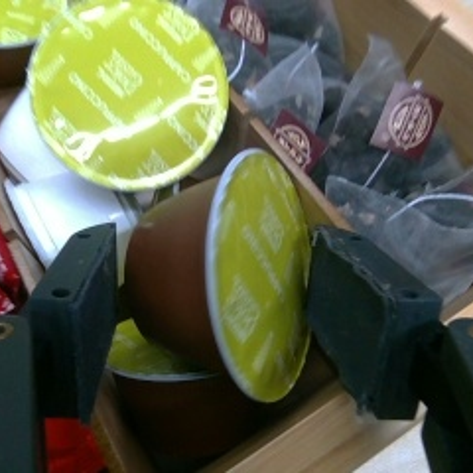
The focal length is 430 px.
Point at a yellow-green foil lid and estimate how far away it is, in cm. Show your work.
Location: (129, 83)
Opposite edges: (32, 95), (227, 95)
Span in the image = 227 - 32 = 195 px
True span: about 5.1 cm
Distance = focal length * true span / span in the image = 430 * 5.1 / 195 = 11.2 cm
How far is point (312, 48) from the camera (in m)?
0.153
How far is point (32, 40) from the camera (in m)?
0.147
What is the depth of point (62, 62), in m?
0.112
